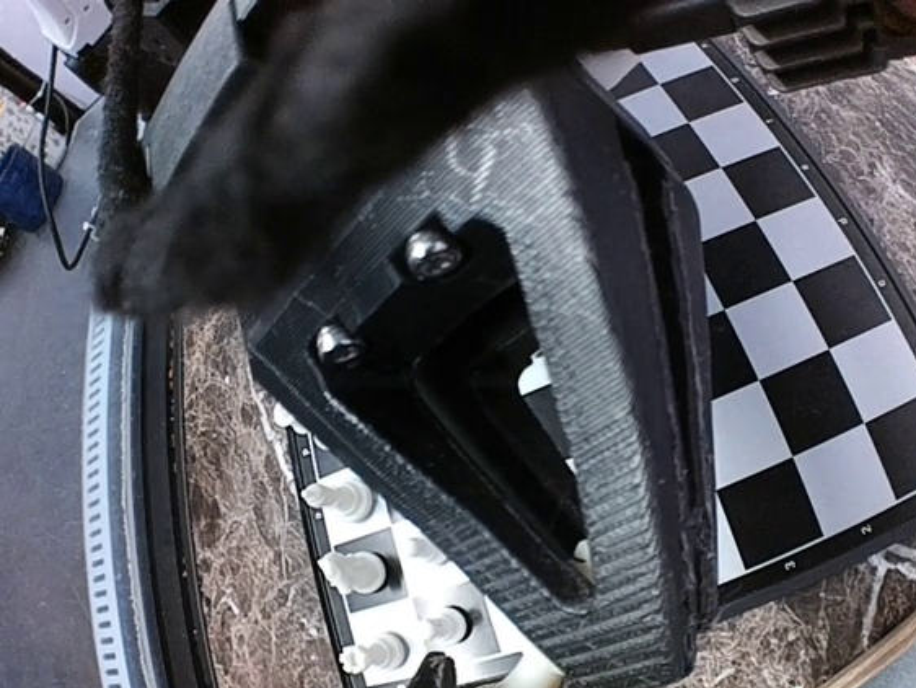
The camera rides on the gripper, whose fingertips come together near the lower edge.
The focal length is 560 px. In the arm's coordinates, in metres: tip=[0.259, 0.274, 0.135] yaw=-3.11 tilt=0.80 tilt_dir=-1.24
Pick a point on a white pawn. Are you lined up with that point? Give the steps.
White pawn: at (361, 571)
Going straight down, the gripper lands at: (508, 675)
Gap right in the image ≈ -0.092 m
Gap up in the image ≈ 0.016 m
Image right, in the arm's axes = (cos(yaw), sin(yaw)) = (cos(-3.11), sin(-3.11)) = (-1.000, -0.032)
Image up, in the arm's axes = (-sin(yaw), cos(yaw)) = (0.032, -1.000)
Move = gap right × image right + gap up × image up = -0.092 × (-1.000, -0.032) + 0.016 × (0.032, -1.000) = (0.093, -0.013) m
Goal = tip + move = (0.259, 0.274) + (0.093, -0.013) = (0.352, 0.261) m
Distance to move = √(0.093² + (-0.013)²) = 0.094 m
Lined up (within 0.02 m)? 0.094 ≥ 0.02, so no
